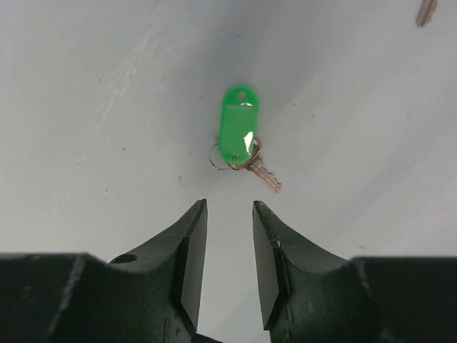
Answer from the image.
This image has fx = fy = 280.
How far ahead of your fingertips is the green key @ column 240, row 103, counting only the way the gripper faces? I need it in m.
Around 0.056 m to go.
